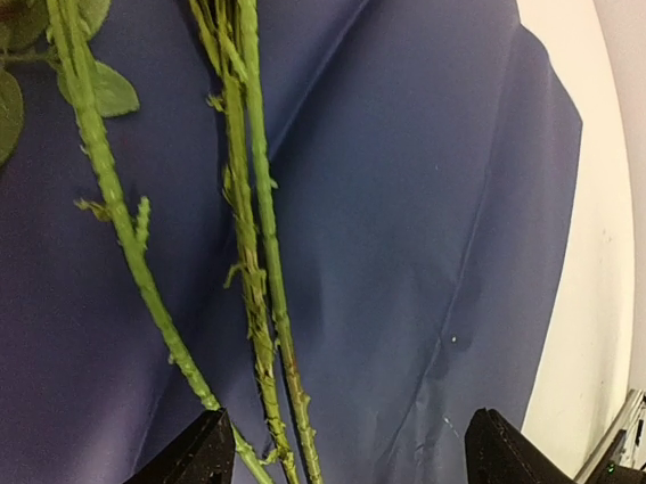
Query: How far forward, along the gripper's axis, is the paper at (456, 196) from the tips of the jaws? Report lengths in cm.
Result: 13.4 cm
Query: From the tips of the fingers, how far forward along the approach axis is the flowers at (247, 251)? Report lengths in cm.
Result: 5.2 cm
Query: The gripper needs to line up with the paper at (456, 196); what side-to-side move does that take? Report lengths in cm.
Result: right 5.5 cm
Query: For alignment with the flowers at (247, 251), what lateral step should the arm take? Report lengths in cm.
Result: left 3.7 cm
